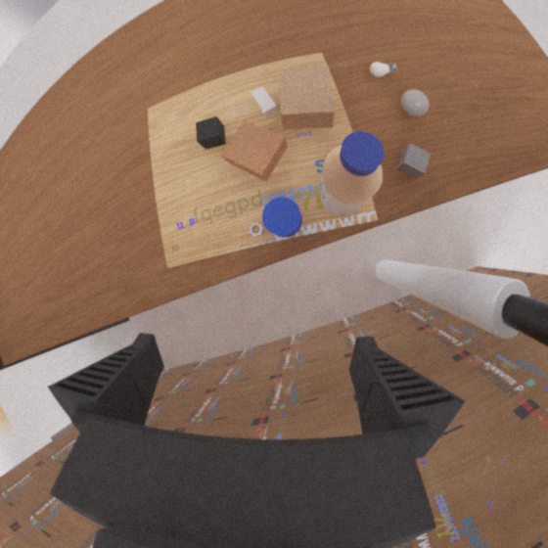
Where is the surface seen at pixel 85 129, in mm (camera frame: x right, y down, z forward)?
(-378, -289, 378)

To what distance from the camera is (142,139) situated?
35.8cm

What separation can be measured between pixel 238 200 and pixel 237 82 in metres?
0.193

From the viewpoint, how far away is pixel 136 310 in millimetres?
383

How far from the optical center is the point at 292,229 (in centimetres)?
29.6

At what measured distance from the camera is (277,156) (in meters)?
0.310

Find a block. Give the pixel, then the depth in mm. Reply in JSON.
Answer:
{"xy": [210, 133], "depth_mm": 307}

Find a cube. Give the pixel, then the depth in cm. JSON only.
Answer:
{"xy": [414, 161], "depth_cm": 27.3}

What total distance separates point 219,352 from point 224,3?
1.280 meters

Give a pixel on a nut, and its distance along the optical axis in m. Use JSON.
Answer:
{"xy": [251, 229], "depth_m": 0.333}

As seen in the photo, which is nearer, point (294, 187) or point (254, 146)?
point (254, 146)

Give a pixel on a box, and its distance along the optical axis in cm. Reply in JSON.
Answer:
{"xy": [254, 150], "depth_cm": 30.0}

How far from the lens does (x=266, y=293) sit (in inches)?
45.01

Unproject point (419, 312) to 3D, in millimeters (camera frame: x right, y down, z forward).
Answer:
(495, 132, 799)

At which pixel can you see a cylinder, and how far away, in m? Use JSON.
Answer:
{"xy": [282, 217], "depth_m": 0.296}

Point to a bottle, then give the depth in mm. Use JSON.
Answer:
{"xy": [348, 184], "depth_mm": 190}

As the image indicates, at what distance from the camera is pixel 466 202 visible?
0.962 m

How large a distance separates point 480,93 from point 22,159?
1.014m

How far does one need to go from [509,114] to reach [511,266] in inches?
42.08

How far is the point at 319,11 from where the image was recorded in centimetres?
29.1

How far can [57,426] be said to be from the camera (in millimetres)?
1572

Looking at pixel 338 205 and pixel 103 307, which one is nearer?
pixel 338 205

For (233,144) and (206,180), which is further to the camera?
(206,180)
